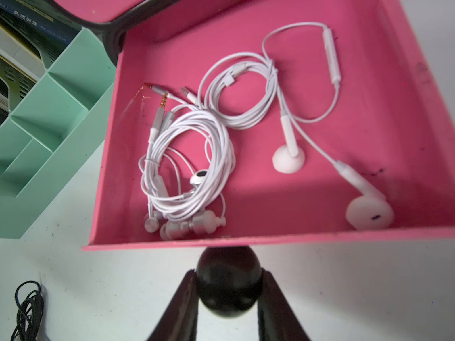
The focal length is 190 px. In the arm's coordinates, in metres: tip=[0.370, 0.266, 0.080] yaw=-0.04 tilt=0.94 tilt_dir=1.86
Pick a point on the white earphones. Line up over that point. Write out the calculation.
White earphones: at (191, 160)
Where the gripper would land: (225, 281)
Error right in the picture: about -0.030 m
Error up in the picture: about 0.071 m
Picture right, in the arm's axes = (cos(yaw), sin(yaw)) = (cos(-0.04), sin(-0.04)) = (0.999, -0.040)
Picture up, in the arm's axes = (-sin(yaw), cos(yaw)) = (0.040, 0.999)
Move = error right * picture right + error up * picture up = -0.030 * (0.999, -0.040) + 0.071 * (0.040, 0.999) = (-0.027, 0.072) m
Goal = tip + move = (0.370, 0.266) + (-0.027, 0.072) = (0.343, 0.338) m
Length of the move = sqrt((-0.027)^2 + 0.072^2) = 0.077 m
Lined up already (within 0.02 m)? 0.077 >= 0.02, so no
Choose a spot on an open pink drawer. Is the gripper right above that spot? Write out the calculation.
Open pink drawer: at (412, 98)
Where the gripper would land: (225, 281)
Error right in the picture: about 0.088 m
Error up in the picture: about 0.064 m
Picture right, in the arm's axes = (cos(yaw), sin(yaw)) = (cos(-0.04), sin(-0.04)) = (0.999, -0.040)
Picture up, in the arm's axes = (-sin(yaw), cos(yaw)) = (0.040, 0.999)
Move = error right * picture right + error up * picture up = 0.088 * (0.999, -0.040) + 0.064 * (0.040, 0.999) = (0.090, 0.060) m
Goal = tip + move = (0.370, 0.266) + (0.090, 0.060) = (0.460, 0.326) m
Length of the move = sqrt(0.090^2 + 0.060^2) = 0.108 m
Lined up (within 0.02 m)? 0.108 >= 0.02, so no
